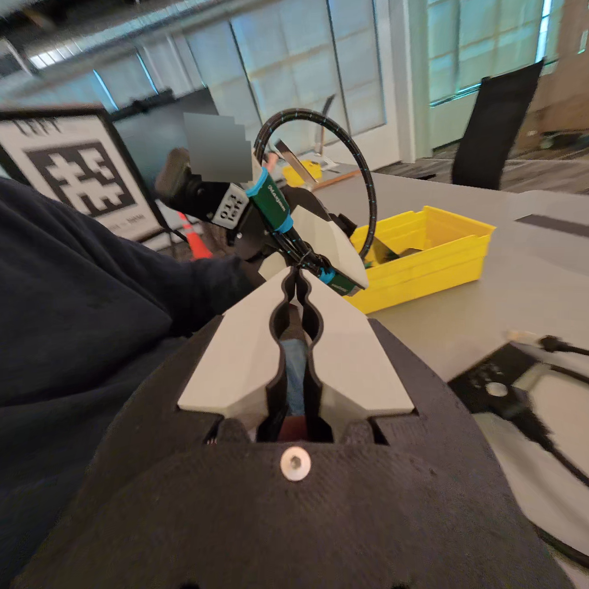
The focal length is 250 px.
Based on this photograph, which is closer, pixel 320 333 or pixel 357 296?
pixel 320 333

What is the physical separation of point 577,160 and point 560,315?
355.0 cm

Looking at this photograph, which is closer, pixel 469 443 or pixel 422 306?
pixel 469 443

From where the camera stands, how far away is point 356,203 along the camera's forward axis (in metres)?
1.187

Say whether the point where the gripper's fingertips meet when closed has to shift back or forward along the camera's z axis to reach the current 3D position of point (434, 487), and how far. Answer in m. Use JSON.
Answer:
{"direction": "back", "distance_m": 0.106}

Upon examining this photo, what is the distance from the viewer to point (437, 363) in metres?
0.354

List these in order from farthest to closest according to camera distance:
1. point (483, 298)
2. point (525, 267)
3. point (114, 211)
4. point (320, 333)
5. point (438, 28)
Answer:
point (438, 28), point (114, 211), point (525, 267), point (483, 298), point (320, 333)

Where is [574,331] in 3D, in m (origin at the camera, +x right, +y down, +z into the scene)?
(0.374, 0.050, 0.331)

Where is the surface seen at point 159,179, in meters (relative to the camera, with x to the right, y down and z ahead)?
(-0.102, -0.087, 0.186)

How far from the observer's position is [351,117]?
454.8cm

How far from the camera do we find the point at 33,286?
0.736ft

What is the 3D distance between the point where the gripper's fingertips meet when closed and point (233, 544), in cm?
12.6

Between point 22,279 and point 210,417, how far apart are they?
0.276m

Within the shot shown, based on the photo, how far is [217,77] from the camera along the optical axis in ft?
13.112

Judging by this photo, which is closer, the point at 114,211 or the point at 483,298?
the point at 483,298

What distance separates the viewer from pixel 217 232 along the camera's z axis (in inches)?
99.79

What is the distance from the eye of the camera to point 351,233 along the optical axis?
0.729 ft

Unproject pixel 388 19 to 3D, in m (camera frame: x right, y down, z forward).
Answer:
(1.494, -4.371, 3.927)

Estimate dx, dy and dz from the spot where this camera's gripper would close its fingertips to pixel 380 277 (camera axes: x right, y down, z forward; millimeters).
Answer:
(151, -15, 285)

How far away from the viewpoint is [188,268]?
0.438 meters

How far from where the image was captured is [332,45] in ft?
13.239

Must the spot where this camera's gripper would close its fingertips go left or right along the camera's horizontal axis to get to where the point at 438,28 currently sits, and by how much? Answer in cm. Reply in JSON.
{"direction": "right", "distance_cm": 229.9}

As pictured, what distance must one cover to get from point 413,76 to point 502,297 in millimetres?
5438

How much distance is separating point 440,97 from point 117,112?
509.5 centimetres

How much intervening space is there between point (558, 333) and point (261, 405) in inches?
17.86

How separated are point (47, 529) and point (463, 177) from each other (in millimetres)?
1639

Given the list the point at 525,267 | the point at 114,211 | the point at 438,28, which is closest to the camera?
the point at 525,267
